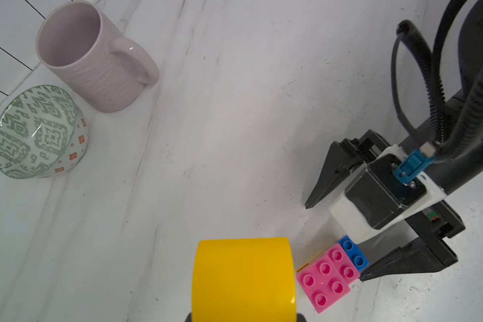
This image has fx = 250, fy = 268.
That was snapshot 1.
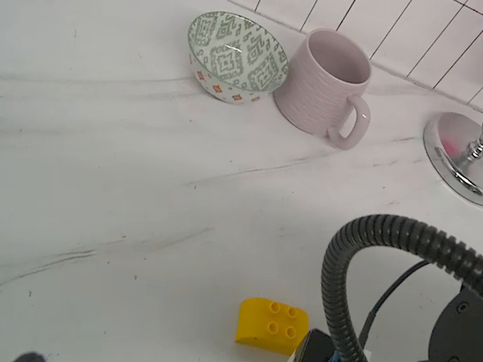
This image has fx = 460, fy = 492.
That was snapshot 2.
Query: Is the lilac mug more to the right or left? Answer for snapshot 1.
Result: left
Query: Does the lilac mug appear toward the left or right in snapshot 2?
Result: right
